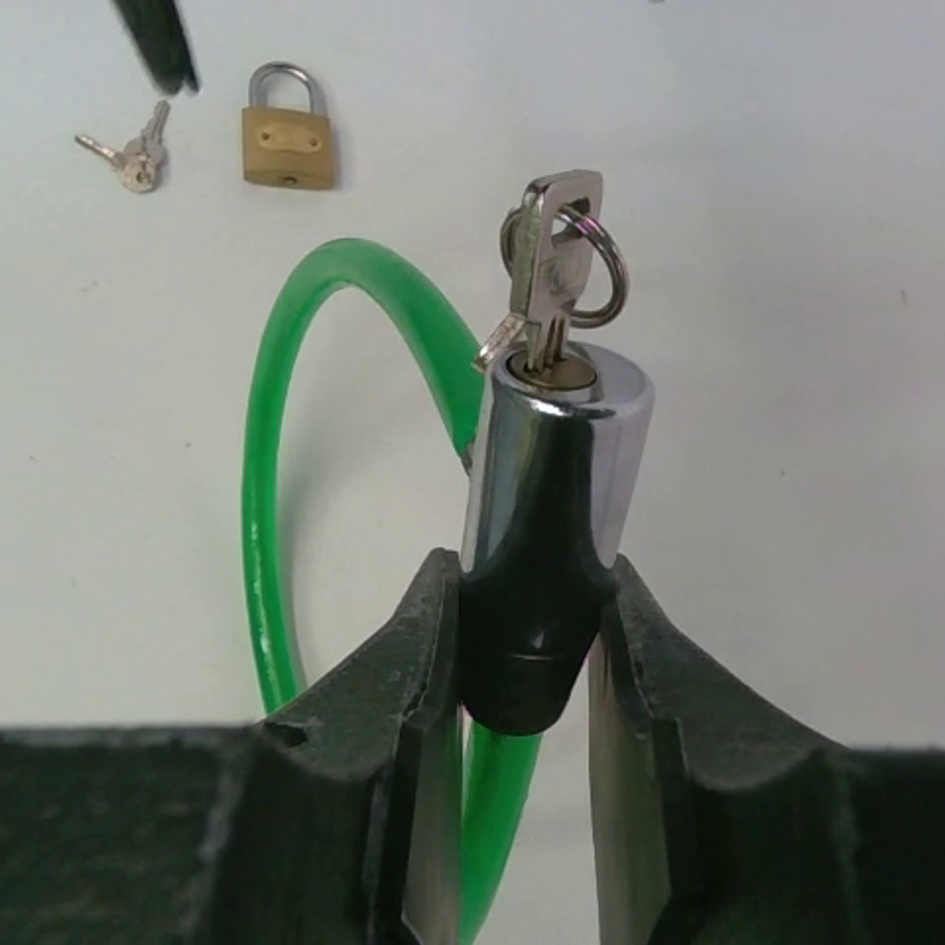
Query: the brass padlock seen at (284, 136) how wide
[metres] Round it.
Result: 0.04 metres
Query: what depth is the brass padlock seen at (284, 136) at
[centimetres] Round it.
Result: 36 centimetres
